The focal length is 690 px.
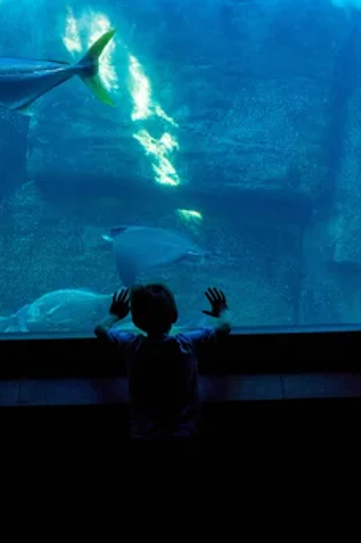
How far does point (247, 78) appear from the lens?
57.5ft

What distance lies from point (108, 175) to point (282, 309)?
4.67 meters

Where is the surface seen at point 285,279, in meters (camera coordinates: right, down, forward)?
(2.23, 0.16, 14.86)

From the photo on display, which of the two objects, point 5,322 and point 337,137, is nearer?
point 5,322

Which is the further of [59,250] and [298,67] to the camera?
[298,67]

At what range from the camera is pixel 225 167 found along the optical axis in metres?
14.3

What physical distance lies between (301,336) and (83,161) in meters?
10.8

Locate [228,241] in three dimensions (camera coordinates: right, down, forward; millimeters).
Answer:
(1003, -634, 14591)

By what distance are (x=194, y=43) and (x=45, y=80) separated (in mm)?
11739

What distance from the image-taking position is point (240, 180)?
14.9m

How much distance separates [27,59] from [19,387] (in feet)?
9.99

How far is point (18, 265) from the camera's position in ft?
46.1

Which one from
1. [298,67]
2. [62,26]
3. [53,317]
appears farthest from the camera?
[298,67]

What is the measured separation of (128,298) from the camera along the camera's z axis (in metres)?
2.90

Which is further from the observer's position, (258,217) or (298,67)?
(298,67)

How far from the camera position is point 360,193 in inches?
590

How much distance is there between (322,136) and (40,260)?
7480 millimetres

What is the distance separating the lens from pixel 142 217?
46.1 ft

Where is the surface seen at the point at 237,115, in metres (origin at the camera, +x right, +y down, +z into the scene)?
(1.15, -3.12, 13.72)

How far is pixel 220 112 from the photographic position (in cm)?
1367

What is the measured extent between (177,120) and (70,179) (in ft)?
8.24

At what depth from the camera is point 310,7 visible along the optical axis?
16356mm

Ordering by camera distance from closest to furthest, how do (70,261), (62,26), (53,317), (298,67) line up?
(53,317)
(70,261)
(62,26)
(298,67)
